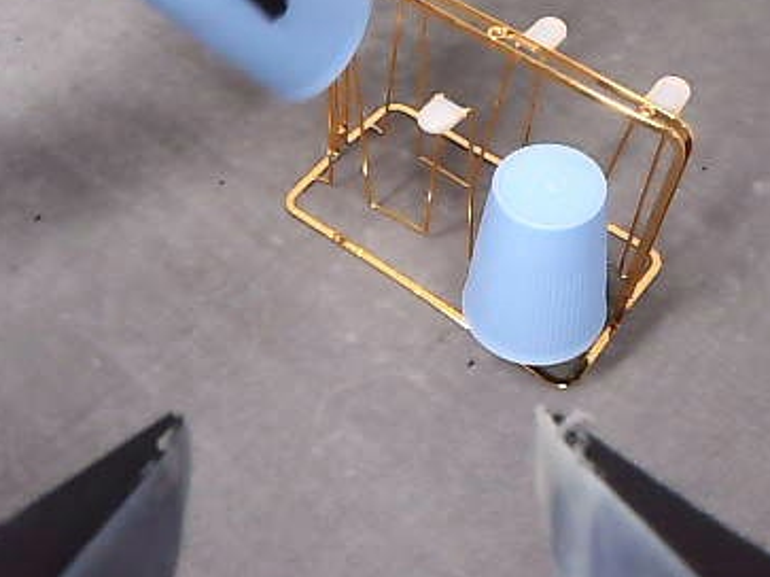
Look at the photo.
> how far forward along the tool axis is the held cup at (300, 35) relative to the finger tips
36.6 centimeters
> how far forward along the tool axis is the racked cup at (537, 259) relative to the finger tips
31.6 centimeters
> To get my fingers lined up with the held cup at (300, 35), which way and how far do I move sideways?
3.8 centimeters left
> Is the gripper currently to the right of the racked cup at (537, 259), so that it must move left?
No
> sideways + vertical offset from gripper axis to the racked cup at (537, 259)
7.8 centimeters right and 9.8 centimeters down
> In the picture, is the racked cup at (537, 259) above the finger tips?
Yes
